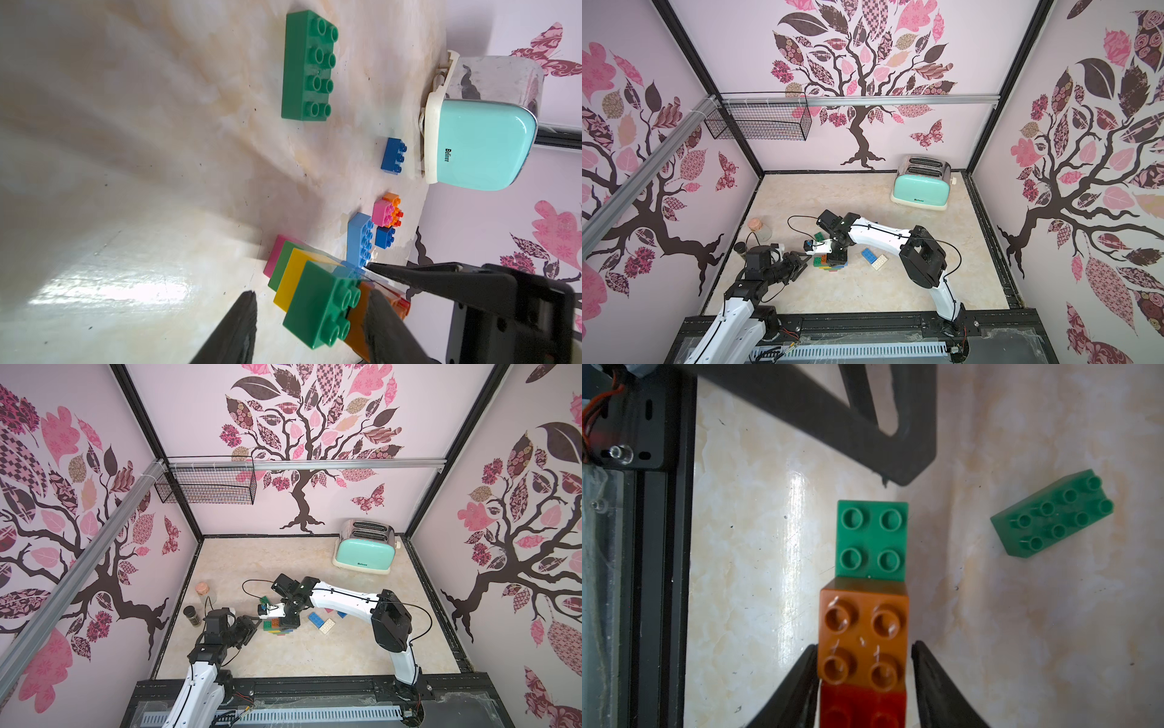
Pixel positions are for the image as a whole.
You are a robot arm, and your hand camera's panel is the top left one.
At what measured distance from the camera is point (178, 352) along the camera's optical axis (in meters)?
0.147

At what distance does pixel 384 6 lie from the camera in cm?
24.6

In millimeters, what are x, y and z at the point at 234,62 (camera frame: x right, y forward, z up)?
(-30, 129, 61)

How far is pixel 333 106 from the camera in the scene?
21.2 centimetres

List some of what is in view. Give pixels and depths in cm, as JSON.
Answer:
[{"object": "green end brick", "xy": [321, 306], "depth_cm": 11.2}]

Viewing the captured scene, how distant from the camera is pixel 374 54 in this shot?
25.2cm

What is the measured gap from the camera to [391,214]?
1.221 feet

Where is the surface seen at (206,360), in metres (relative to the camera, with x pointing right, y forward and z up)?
(-0.022, 0.065, -0.044)

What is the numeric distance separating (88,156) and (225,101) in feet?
0.207

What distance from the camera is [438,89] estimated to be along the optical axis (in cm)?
43.6

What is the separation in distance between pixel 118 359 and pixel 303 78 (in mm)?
169

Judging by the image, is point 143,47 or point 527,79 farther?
point 527,79

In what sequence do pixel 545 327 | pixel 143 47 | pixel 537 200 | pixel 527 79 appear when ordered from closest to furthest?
pixel 143 47
pixel 545 327
pixel 527 79
pixel 537 200

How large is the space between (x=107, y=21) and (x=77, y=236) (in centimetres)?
7.6

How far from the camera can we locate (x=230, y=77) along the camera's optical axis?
5.08 inches

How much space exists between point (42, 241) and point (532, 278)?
23.1cm

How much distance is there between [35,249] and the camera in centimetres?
9.0

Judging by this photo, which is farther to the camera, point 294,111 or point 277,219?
point 277,219
